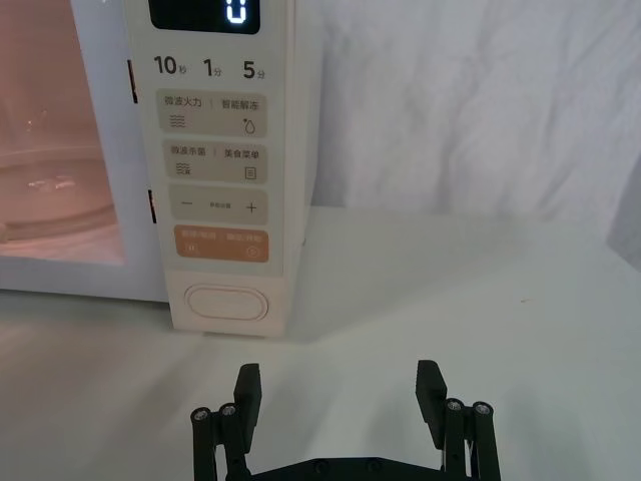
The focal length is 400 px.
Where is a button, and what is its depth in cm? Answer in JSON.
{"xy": [207, 301], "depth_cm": 26.6}
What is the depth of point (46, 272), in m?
0.287
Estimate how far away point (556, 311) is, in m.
0.349
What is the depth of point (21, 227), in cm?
32.1
